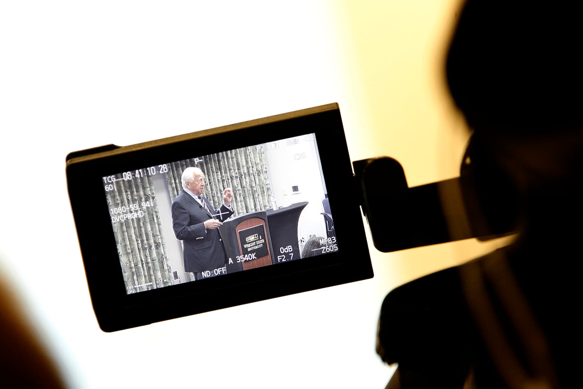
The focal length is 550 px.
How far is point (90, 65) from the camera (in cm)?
26.7
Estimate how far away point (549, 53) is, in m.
0.148
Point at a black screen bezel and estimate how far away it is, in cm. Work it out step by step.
Location: (222, 286)
Endpoints: (80, 248), (355, 202)
Size in the image = √((355 − 80)² + (248 − 202)²) = 279 px
True size ≈ 10.0 cm
Distance from the camera = focal length × true size ÷ size in the image = 550 × 10.0 ÷ 279 = 19.7 cm
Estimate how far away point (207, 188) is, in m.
0.198
